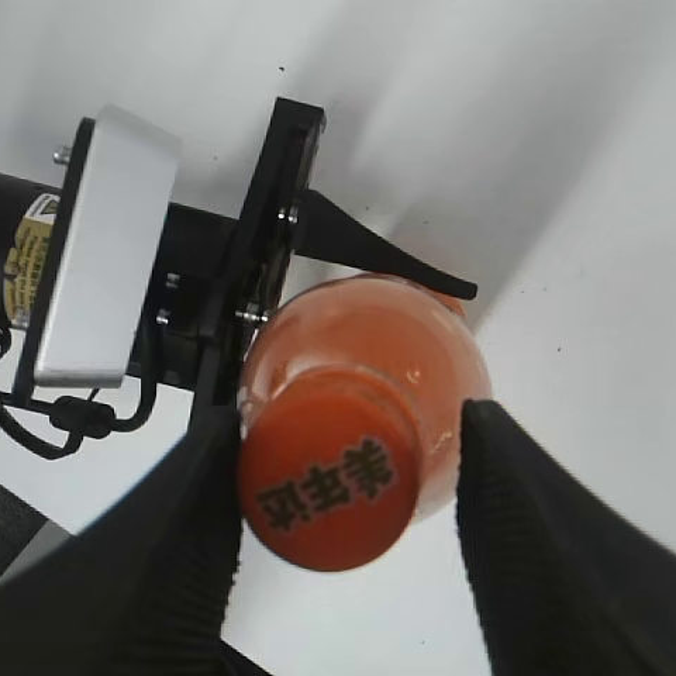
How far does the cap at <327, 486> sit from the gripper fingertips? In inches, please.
~0.7 in
